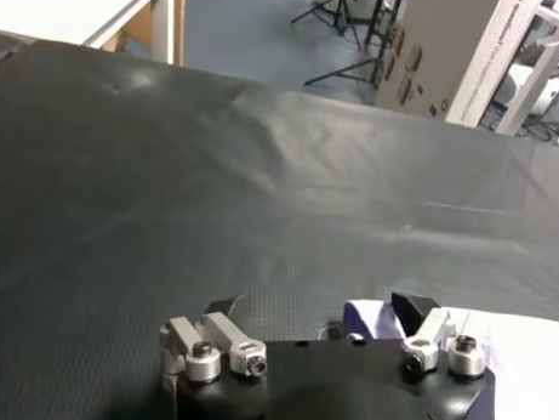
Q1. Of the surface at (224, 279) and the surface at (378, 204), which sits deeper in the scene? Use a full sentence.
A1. Between the surface at (224, 279) and the surface at (378, 204), the object deeper in the scene is the surface at (378, 204).

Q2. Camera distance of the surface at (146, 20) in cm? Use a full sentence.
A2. The camera depth at the surface at (146, 20) is 190.8 cm.

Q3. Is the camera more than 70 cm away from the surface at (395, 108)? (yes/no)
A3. Yes.

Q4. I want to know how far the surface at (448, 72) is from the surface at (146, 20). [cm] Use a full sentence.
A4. Between the surface at (448, 72) and the surface at (146, 20), the distance is 143.1 cm.

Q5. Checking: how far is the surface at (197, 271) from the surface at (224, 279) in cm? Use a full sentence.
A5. The surface at (197, 271) and the surface at (224, 279) sit about 1.7 cm from each other.

